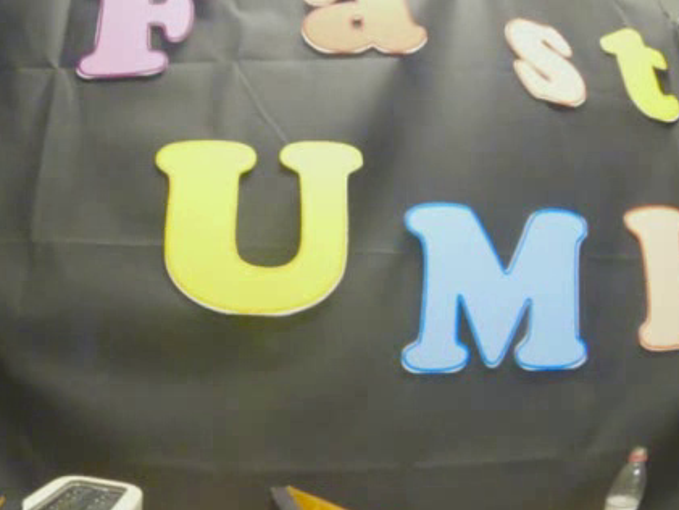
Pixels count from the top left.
Is point (194, 5) or is point (73, 504) the farther one from the camera? Answer: That would be point (194, 5).
Need the farther of point (418, 242) and point (249, 465) from the camera. Answer: point (418, 242)
Estimate how far from the lens point (341, 41) is. Answer: Maybe 101.9 centimetres.
From this vantage point, how far off is point (312, 146)? Answer: 92.5 centimetres or so.
So how far away from us is point (449, 189) in this picture? Answer: Approximately 94.3 centimetres.
